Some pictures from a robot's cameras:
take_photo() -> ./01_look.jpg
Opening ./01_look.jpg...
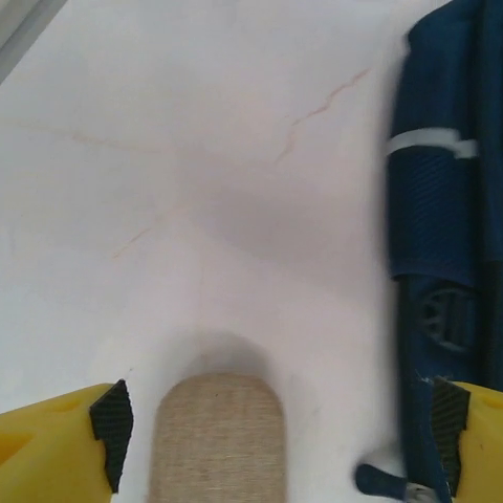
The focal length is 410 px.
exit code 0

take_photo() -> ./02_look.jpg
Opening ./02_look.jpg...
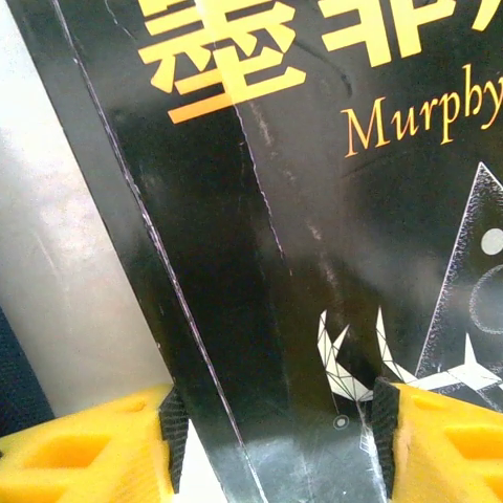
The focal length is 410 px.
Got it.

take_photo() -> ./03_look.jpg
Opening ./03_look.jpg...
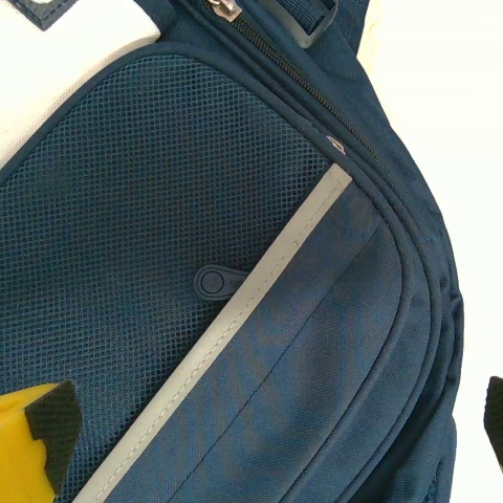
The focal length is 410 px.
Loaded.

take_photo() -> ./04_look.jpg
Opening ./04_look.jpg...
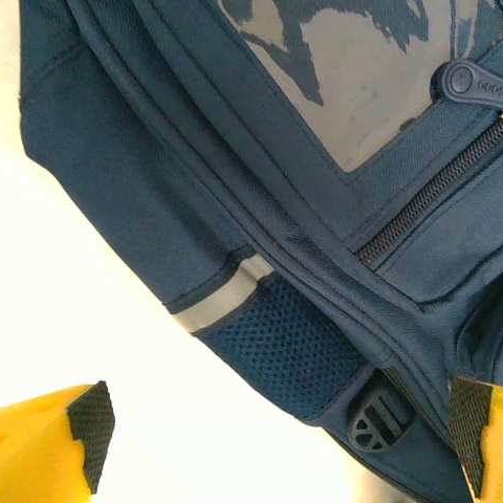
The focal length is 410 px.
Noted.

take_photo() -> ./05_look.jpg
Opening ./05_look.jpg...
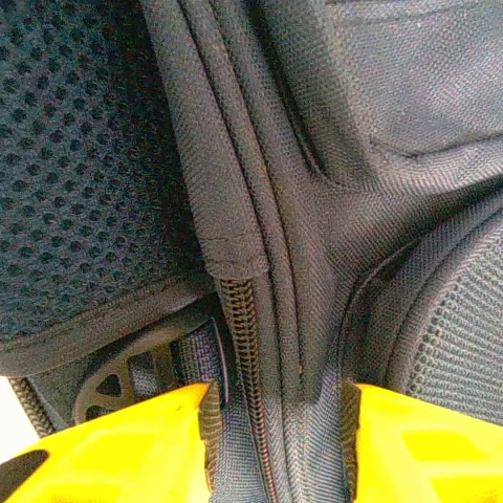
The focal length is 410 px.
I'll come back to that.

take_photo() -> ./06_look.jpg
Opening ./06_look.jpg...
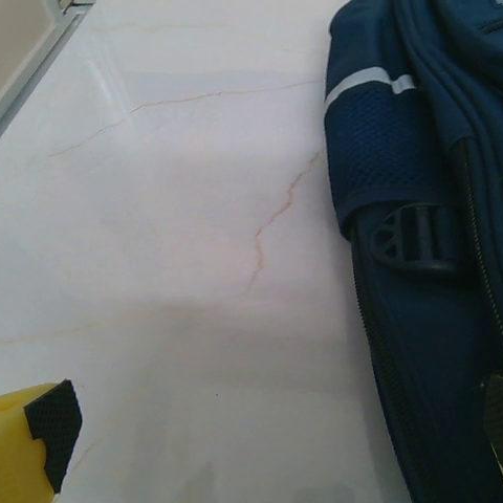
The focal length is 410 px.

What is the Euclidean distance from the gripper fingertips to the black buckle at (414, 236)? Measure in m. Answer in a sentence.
Distance is 0.094 meters.

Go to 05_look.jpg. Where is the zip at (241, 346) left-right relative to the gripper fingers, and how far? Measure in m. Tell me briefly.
Something like 0.008 meters left.

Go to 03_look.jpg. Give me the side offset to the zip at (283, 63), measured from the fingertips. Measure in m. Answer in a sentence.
That's 0.002 meters right.

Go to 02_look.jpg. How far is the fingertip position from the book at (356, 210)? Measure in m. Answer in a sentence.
The fingertips are 0.047 meters from the book at (356, 210).

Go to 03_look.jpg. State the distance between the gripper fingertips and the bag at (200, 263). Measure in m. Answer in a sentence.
I estimate 0.078 meters.

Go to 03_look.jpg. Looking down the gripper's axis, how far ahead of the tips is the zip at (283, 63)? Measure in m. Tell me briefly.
About 0.129 meters along the axis.

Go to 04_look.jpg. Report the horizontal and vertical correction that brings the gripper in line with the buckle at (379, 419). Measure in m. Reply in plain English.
0.046 meters right and 0.077 meters down in the end effector's frame.

